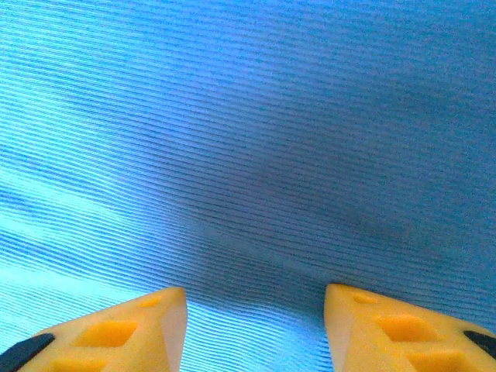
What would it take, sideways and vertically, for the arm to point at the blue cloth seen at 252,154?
Translate 0.001 m left and 0.043 m up.
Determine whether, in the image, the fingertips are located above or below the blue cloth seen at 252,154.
In the image, the fingertips are below the blue cloth seen at 252,154.
